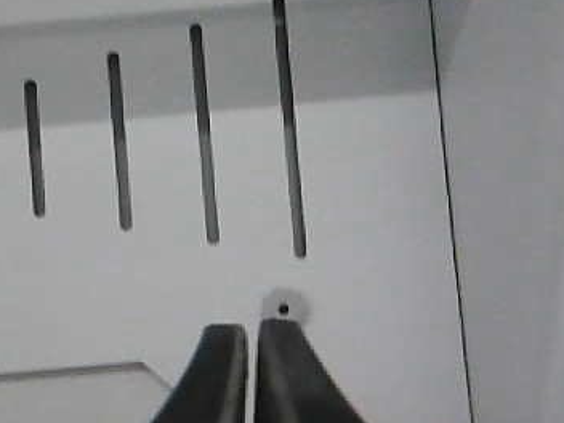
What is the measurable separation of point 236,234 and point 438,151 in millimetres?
252

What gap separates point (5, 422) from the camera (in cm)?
93.8

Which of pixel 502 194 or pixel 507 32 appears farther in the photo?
pixel 502 194

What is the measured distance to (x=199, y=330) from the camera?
36.20 inches

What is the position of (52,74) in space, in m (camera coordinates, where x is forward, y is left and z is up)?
(0.924, 0.272, 0.162)

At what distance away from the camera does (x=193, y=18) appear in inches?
36.39

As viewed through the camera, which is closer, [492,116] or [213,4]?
[492,116]

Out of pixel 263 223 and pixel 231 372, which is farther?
pixel 263 223

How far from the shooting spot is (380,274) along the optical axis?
91.9 centimetres

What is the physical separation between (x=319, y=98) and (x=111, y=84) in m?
0.246

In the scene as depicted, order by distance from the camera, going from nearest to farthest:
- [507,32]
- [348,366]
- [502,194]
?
[507,32], [502,194], [348,366]

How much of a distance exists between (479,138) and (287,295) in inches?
11.45

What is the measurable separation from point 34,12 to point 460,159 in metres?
0.522

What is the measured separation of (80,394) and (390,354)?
364mm

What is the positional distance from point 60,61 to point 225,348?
0.879 m

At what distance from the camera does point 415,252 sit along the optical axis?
919mm

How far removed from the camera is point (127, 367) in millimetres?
931

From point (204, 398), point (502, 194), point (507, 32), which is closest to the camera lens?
point (204, 398)

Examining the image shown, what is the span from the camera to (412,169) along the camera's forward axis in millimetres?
921

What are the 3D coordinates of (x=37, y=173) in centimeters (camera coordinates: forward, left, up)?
(92.4, 28.8, 4.4)

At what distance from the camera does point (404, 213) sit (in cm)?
92.0

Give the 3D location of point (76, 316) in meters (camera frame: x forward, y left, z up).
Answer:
(0.922, 0.240, -0.123)

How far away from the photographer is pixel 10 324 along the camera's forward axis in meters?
0.922
